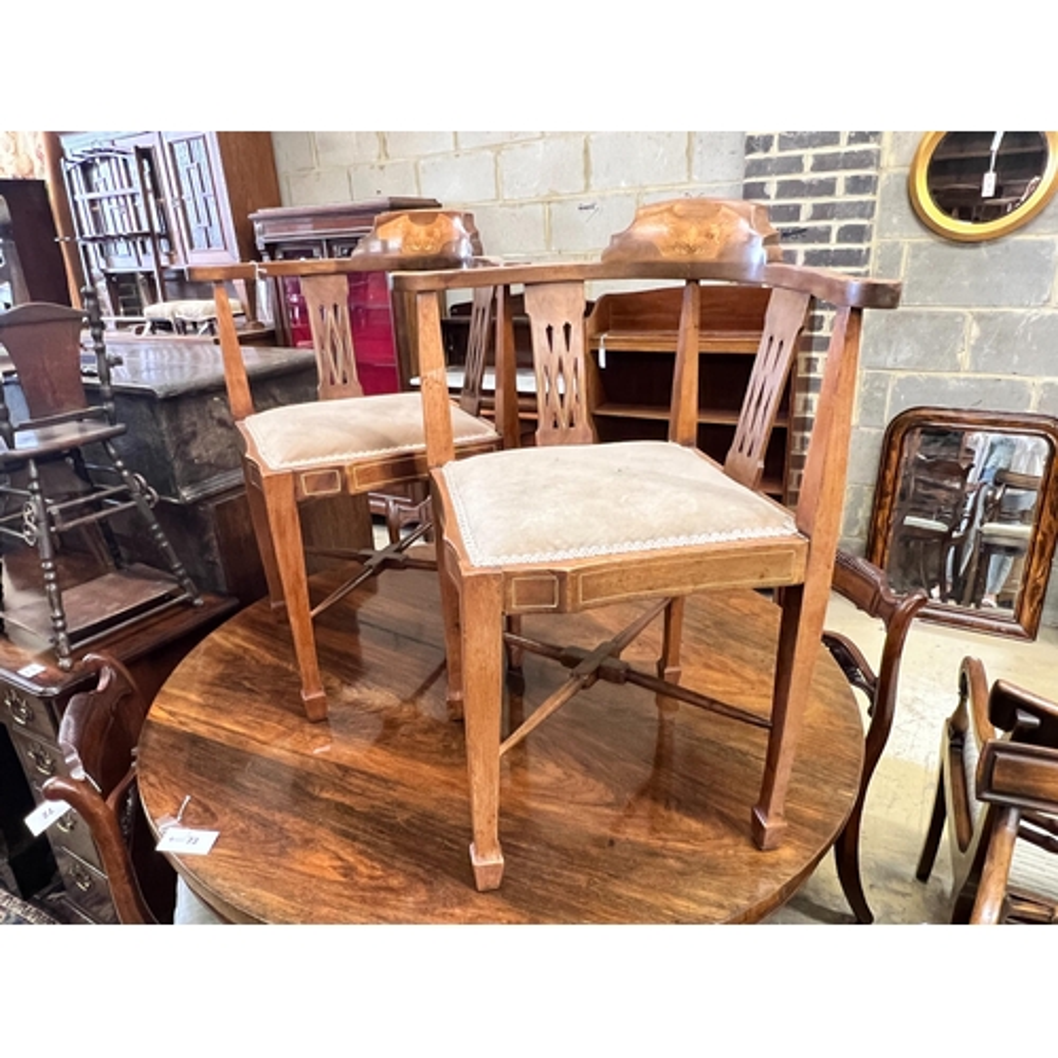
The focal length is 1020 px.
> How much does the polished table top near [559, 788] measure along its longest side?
3.6 ft
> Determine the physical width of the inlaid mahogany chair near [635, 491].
1.8 ft
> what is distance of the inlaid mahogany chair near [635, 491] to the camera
4.5 ft
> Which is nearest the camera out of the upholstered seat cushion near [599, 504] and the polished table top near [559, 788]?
the upholstered seat cushion
